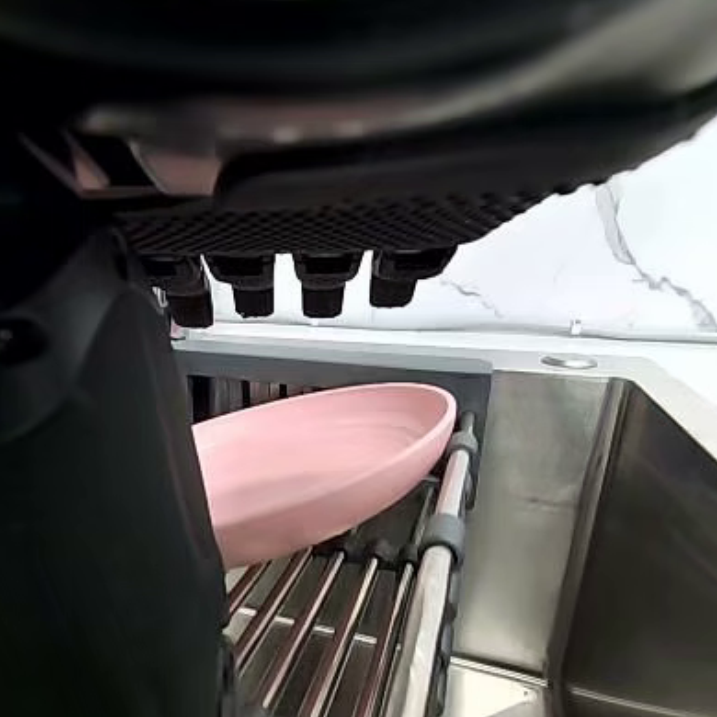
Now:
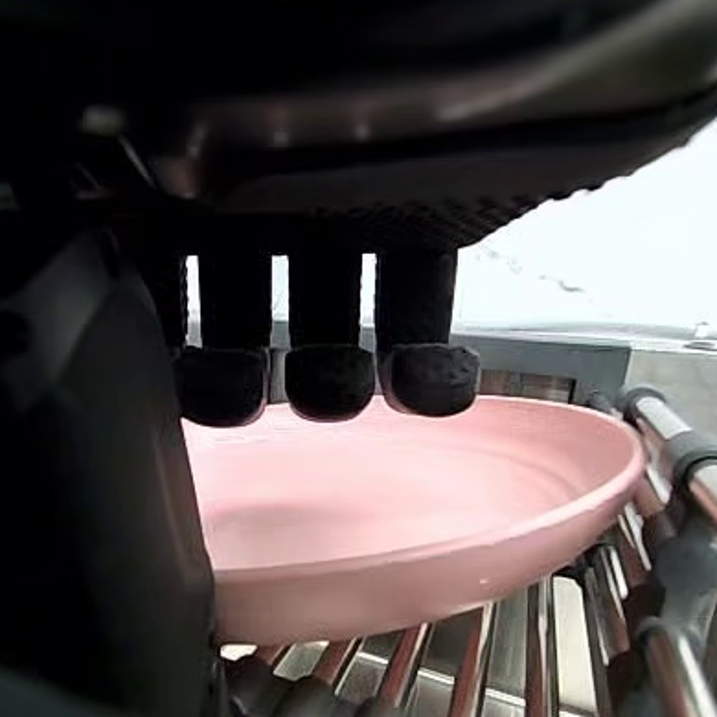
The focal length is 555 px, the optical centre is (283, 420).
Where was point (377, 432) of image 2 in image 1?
[288, 453]
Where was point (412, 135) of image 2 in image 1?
on the gripper
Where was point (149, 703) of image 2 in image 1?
on the gripper
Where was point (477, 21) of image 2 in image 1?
on the gripper
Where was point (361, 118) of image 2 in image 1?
on the gripper
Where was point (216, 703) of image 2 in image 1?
on the gripper
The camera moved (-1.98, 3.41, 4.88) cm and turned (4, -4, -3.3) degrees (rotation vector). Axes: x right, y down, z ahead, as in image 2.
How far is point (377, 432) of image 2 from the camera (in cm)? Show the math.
Match in image 1: (288, 453)
Lens distortion: small
Corrected for the turn = (288, 453) rotated by (-4, 4, 3.3) degrees = (324, 494)
Parallax in y = 494 - 432 = 62 px
Pixels from centre = 494 - 420 = 74 px
Depth = (focal length * move down - pixels from centre * move ahead) / parallax = (555 * 3.41 - 74 * 4.88) / 62 = (1892.55 - 361.12) / 62 = 1531.43 / 62 = 24.7 cm
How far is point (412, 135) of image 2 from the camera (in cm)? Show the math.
Match in image 1: it moves with the camera, so can't triangulate
Depth by eye ≈ 5.3 cm
